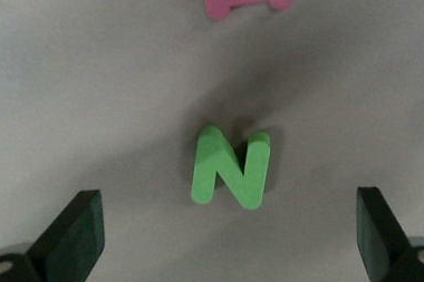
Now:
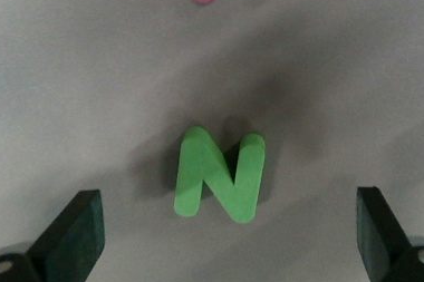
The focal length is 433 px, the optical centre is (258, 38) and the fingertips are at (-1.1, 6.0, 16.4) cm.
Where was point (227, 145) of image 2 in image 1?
[237, 141]
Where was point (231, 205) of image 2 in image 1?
[241, 194]
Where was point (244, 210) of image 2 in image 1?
[252, 197]
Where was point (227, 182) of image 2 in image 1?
[237, 173]
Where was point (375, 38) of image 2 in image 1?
[372, 41]
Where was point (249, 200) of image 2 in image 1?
[256, 189]
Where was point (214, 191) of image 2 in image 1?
[226, 181]
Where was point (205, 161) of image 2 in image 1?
[218, 155]
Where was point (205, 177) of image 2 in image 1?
[218, 169]
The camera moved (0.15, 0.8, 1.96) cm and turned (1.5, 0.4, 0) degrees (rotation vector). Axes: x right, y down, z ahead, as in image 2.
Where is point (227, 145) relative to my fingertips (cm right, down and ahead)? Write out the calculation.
Same point in image 1: (237, 141)
Lens distortion: small
Corrected for the turn = (237, 141) rotated by (-1.5, -0.4, 0) degrees = (234, 153)
Parallax in y = 153 - 145 = 8 px, too small to triangulate
Estimated depth ≈ 15.6 cm
Right of the camera = (x - centre x) · depth / focal length = (227 - 258) · 15.6 / 433 = -1.1 cm
Down from the camera = (y - centre y) · depth / focal length = (145 - 38) · 15.6 / 433 = 3.9 cm
Offset = (right, down, depth) - fingertips = (-1.1, 3.9, 15.6) - (-1.1, 6.0, 16.4) = (0.0, -2.1, -0.8) cm
Would closing now pinch that exact spot? no
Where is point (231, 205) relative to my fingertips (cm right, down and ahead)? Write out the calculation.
Same point in image 1: (241, 194)
Lens distortion: small
Corrected for the turn = (241, 194) rotated by (-1.5, -0.4, 0) degrees = (238, 207)
Parallax in x = 238 - 231 = 7 px, too small to triangulate
Estimated depth ≈ 15.4 cm
Right of the camera = (x - centre x) · depth / focal length = (231 - 258) · 15.4 / 433 = -1.0 cm
Down from the camera = (y - centre y) · depth / focal length = (205 - 38) · 15.4 / 433 = 5.9 cm
Offset = (right, down, depth) - fingertips = (-1.0, 5.9, 15.4) - (-1.1, 6.0, 16.4) = (0.1, -0.1, -1.0) cm
Would closing now pinch that exact spot? yes
